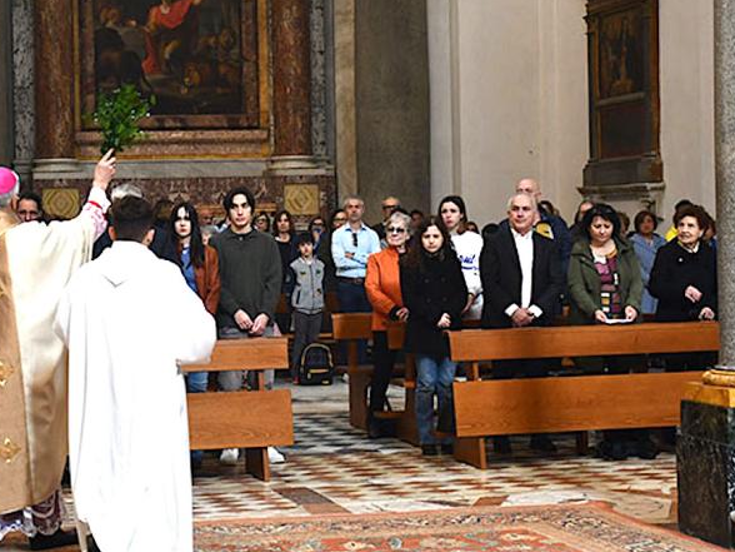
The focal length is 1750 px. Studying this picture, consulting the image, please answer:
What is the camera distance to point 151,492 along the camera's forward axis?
6.90 metres

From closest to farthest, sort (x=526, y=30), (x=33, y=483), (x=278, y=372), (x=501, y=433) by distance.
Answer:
(x=33, y=483), (x=501, y=433), (x=278, y=372), (x=526, y=30)

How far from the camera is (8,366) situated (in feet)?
24.9

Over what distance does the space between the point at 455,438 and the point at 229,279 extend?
1.80m

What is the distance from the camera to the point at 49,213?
18916mm

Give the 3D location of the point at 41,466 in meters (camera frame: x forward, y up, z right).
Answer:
(7.58, -0.83, -1.42)

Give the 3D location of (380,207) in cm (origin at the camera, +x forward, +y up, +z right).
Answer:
(1942, 76, 14)

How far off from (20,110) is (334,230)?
230 inches

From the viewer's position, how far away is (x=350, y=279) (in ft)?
48.7

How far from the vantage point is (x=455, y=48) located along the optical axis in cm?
1977

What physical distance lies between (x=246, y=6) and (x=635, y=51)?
525cm

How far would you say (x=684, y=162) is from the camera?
52.8ft

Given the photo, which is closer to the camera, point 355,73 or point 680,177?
point 680,177

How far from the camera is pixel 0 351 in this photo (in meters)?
7.59

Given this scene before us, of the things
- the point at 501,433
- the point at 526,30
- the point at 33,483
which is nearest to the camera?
the point at 33,483

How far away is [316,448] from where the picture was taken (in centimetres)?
1123

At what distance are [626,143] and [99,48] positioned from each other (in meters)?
6.29

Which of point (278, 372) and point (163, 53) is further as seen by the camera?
point (163, 53)

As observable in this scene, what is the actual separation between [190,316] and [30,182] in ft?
41.3

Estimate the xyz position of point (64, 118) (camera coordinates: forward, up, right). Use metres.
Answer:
(19.54, 1.78, -3.42)

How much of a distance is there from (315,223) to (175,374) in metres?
10.2

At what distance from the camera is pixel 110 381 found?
7.06 m

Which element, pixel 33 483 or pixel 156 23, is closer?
pixel 33 483
